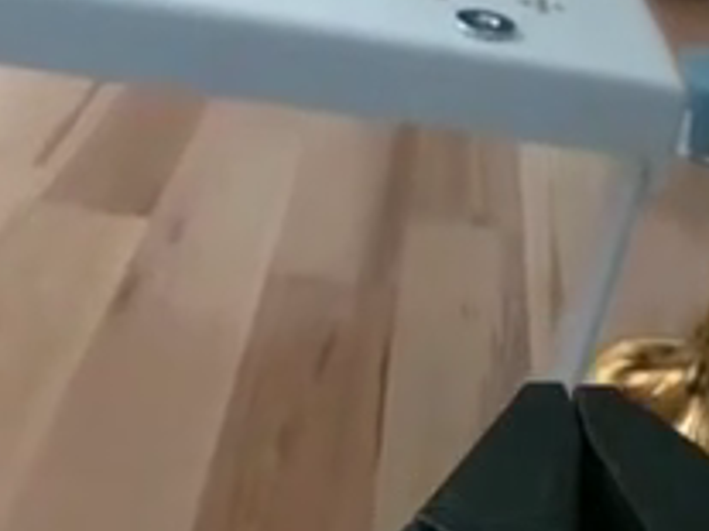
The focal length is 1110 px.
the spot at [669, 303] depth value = 37.1 cm
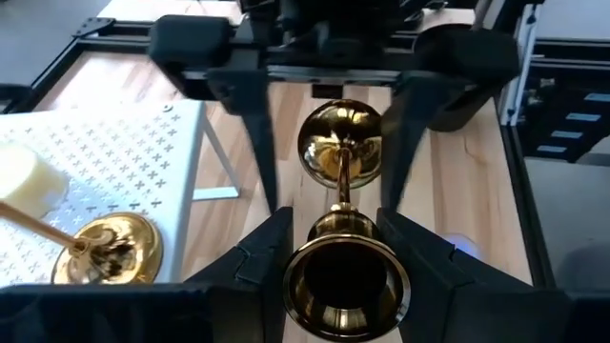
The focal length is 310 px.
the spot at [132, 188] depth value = 22.3 cm
